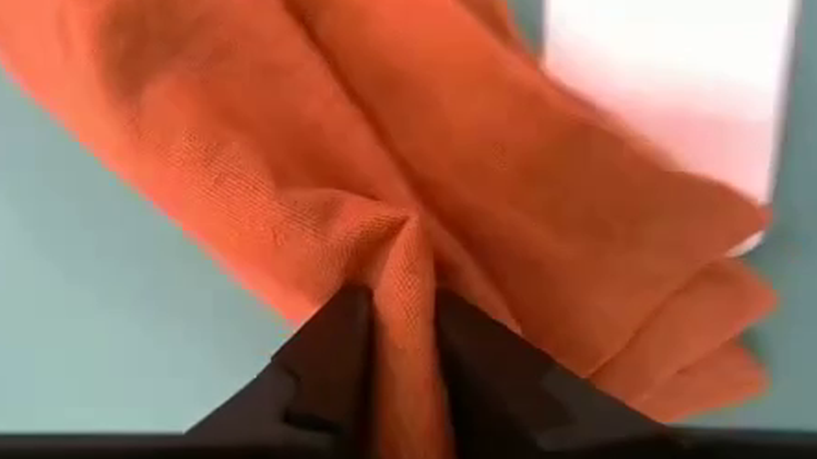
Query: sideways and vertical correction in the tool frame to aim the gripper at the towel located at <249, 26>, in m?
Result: It's 0.027 m to the left and 0.049 m up in the gripper's frame.
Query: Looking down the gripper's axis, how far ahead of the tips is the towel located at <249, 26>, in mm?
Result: Approx. 25 mm.
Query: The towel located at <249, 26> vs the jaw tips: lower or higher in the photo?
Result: The towel located at <249, 26> is higher in the photo.
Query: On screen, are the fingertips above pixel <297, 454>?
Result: Yes.
